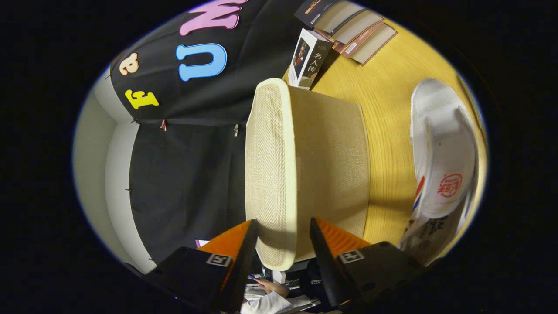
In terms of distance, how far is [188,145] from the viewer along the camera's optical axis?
3.368ft

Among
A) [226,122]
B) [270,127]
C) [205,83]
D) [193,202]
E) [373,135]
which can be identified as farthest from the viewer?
[226,122]

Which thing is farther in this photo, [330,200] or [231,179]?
[231,179]

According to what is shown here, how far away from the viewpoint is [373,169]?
0.20 metres

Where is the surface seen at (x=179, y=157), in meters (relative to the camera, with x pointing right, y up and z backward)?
(-0.881, 0.051, -0.988)

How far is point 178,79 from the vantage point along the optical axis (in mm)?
545

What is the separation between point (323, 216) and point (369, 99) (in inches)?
8.94

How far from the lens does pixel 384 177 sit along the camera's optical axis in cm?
17.8

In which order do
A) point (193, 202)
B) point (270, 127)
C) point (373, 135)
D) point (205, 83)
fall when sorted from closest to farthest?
point (270, 127)
point (373, 135)
point (205, 83)
point (193, 202)

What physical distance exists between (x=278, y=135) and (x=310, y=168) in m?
0.05

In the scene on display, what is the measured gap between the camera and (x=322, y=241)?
9.4 cm

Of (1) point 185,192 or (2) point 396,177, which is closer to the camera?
(2) point 396,177

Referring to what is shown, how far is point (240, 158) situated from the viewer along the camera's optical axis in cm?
110.9

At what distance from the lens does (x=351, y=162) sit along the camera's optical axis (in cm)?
18.1

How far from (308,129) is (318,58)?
0.24 metres

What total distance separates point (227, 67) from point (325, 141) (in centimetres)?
76.6

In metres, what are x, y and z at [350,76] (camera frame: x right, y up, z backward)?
(0.141, 0.204, -0.221)

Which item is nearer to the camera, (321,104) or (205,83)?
(321,104)

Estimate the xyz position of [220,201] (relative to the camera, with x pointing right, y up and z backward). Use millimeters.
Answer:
(-482, -349, -999)

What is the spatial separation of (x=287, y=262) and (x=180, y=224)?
124.3cm

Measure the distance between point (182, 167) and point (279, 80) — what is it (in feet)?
3.91

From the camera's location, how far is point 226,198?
1016 millimetres

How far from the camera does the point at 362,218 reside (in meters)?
0.19
